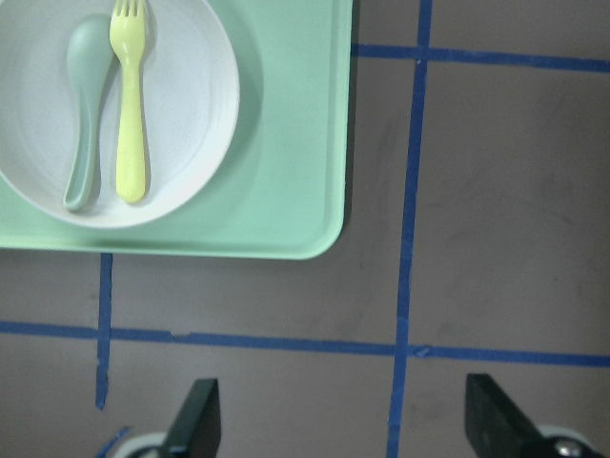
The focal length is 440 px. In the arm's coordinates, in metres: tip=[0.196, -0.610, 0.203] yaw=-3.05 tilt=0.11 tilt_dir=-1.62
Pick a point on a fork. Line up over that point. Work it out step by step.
Fork: at (128, 37)
Where the gripper would land: (320, 303)
Error right in the image ≈ -0.140 m
Error up in the image ≈ 0.207 m
Image right, in the arm's axes = (cos(yaw), sin(yaw)) = (cos(-3.05), sin(-3.05)) = (-0.996, -0.091)
Image up, in the arm's axes = (-sin(yaw), cos(yaw)) = (0.091, -0.996)
Move = error right × image right + error up × image up = -0.140 × (-0.996, -0.091) + 0.207 × (0.091, -0.996) = (0.158, -0.193) m
New position = tip + move = (0.196, -0.610) + (0.158, -0.193) = (0.354, -0.803) m
Length of the move = √(0.158² + (-0.193)²) = 0.249 m
Lined up before the move (within 0.02 m)? 0.249 ≥ 0.02, so no
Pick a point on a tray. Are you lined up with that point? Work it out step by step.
Tray: at (272, 202)
Where the gripper would land: (320, 303)
Error right in the image ≈ -0.037 m
Error up in the image ≈ 0.082 m
Image right, in the arm's axes = (cos(yaw), sin(yaw)) = (cos(-3.05), sin(-3.05)) = (-0.996, -0.091)
Image up, in the arm's axes = (-sin(yaw), cos(yaw)) = (0.091, -0.996)
Move = error right × image right + error up × image up = -0.037 × (-0.996, -0.091) + 0.082 × (0.091, -0.996) = (0.044, -0.078) m
New position = tip + move = (0.196, -0.610) + (0.044, -0.078) = (0.240, -0.688) m
Length of the move = √(0.044² + (-0.078)²) = 0.090 m
Lined up (within 0.02 m)? 0.090 ≥ 0.02, so no
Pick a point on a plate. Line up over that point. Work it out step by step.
Plate: at (189, 67)
Where the gripper would land: (320, 303)
Error right in the image ≈ -0.097 m
Error up in the image ≈ 0.188 m
Image right, in the arm's axes = (cos(yaw), sin(yaw)) = (cos(-3.05), sin(-3.05)) = (-0.996, -0.091)
Image up, in the arm's axes = (-sin(yaw), cos(yaw)) = (0.091, -0.996)
Move = error right × image right + error up × image up = -0.097 × (-0.996, -0.091) + 0.188 × (0.091, -0.996) = (0.114, -0.178) m
New position = tip + move = (0.196, -0.610) + (0.114, -0.178) = (0.310, -0.788) m
Length of the move = √(0.114² + (-0.178)²) = 0.211 m
Lined up before the move (within 0.02 m)? 0.211 ≥ 0.02, so no
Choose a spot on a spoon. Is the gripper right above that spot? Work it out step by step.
Spoon: at (90, 57)
Where the gripper would land: (320, 303)
Error right in the image ≈ -0.168 m
Error up in the image ≈ 0.192 m
Image right, in the arm's axes = (cos(yaw), sin(yaw)) = (cos(-3.05), sin(-3.05)) = (-0.996, -0.091)
Image up, in the arm's axes = (-sin(yaw), cos(yaw)) = (0.091, -0.996)
Move = error right × image right + error up × image up = -0.168 × (-0.996, -0.091) + 0.192 × (0.091, -0.996) = (0.185, -0.176) m
New position = tip + move = (0.196, -0.610) + (0.185, -0.176) = (0.381, -0.786) m
Length of the move = √(0.185² + (-0.176)²) = 0.255 m
Lined up (within 0.02 m)? 0.255 ≥ 0.02, so no
